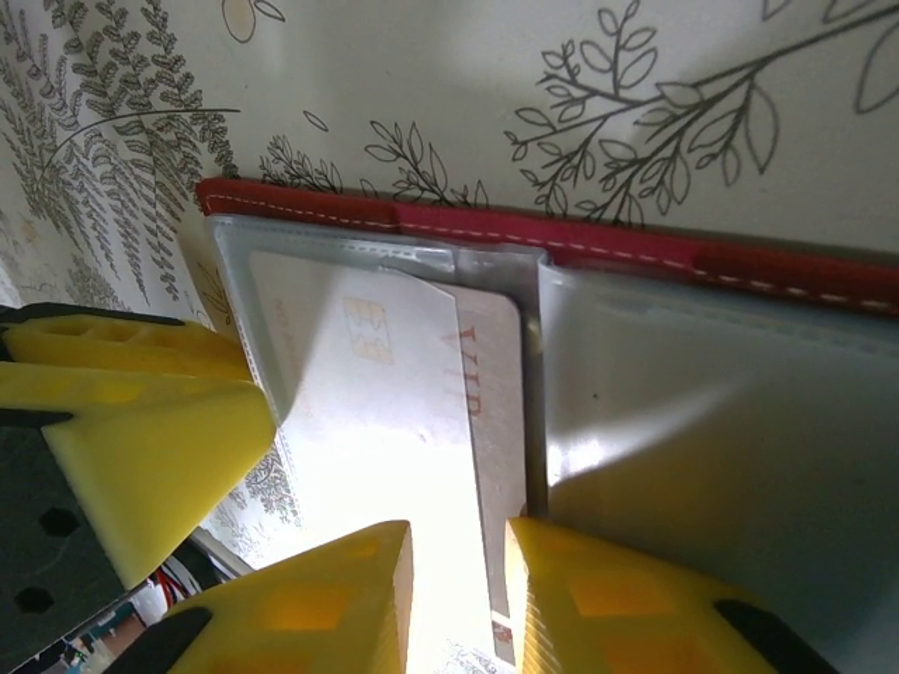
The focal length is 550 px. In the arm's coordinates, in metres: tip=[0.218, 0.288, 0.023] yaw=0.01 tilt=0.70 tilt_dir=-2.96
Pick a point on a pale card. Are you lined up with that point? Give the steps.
Pale card: at (408, 407)
Where the gripper would land if it went straight down: (490, 514)
Error right in the picture ≈ -0.017 m
Error up in the picture ≈ 0.016 m
Picture right, in the arm's axes = (cos(yaw), sin(yaw)) = (cos(0.01), sin(0.01)) = (1.000, 0.010)
Picture up, in the arm's axes = (-sin(yaw), cos(yaw)) = (-0.010, 1.000)
Move = error right × picture right + error up × picture up = -0.017 × (1.000, 0.010) + 0.016 × (-0.010, 1.000) = (-0.017, 0.016) m
New position = tip + move = (0.218, 0.288) + (-0.017, 0.016) = (0.201, 0.304) m
Length of the move = √((-0.017)² + 0.016²) = 0.023 m
Lined up (within 0.02 m)? 0.023 ≥ 0.02, so no
